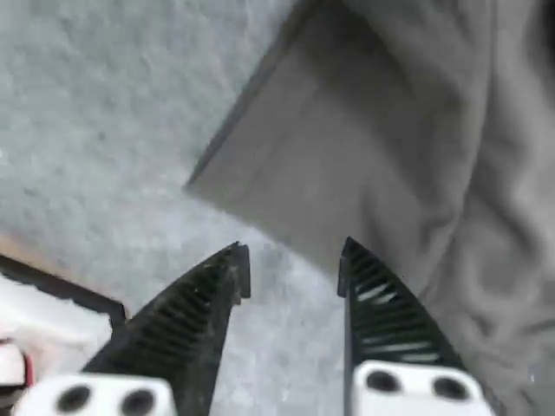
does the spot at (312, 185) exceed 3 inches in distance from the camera yep
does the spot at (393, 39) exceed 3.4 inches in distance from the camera yep
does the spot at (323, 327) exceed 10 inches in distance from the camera nope
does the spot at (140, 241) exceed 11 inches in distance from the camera nope
